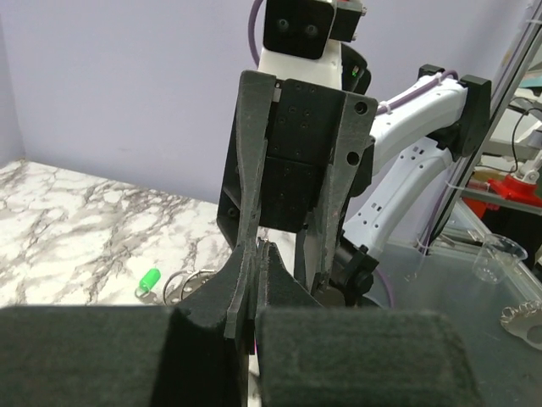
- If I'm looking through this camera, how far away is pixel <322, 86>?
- around 0.218 metres
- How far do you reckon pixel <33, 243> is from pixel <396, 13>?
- around 0.793 metres
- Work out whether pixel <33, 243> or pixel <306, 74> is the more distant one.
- pixel <33, 243>
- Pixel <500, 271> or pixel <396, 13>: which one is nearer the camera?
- pixel <396, 13>
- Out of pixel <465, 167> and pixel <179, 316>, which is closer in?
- pixel <179, 316>
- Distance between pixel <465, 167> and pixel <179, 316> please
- around 0.823 metres
